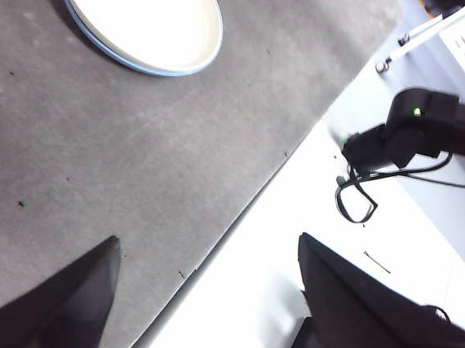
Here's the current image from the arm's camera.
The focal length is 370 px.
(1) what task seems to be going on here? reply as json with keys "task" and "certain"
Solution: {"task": "unclear, the gripper is over the edge of a table with a dish on it", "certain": false}
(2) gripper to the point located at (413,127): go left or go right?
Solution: right
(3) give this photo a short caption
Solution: wrist camera view over a gray tabletop
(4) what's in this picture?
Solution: a speckled gray surface with part of a white, blue-rimmed dish on it, dark blurry gripper fingers at the bottom, and a black device with cables off to the right.
